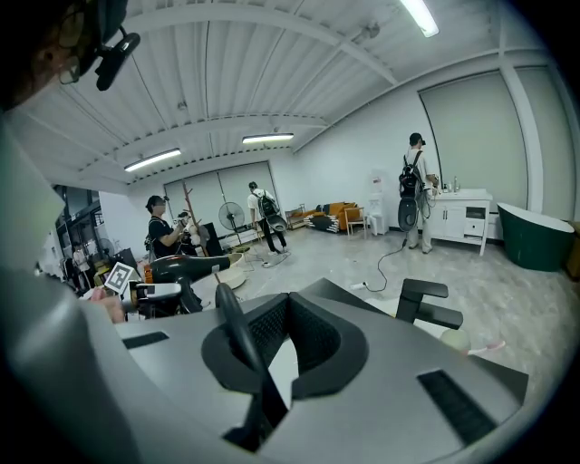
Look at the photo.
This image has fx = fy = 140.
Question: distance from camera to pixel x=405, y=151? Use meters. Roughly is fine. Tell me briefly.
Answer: It's 1.8 meters away.

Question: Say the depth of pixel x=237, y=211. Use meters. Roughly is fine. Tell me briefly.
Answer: 3.7 meters.

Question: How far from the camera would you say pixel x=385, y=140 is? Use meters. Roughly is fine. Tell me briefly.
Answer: I'd estimate 2.0 meters.

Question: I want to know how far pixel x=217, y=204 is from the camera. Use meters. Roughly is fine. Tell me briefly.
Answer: Estimated at 3.9 meters.

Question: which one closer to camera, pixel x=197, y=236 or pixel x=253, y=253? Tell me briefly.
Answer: Closer: pixel x=197, y=236

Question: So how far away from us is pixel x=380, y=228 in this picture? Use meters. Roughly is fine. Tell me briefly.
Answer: Estimated at 2.5 meters.

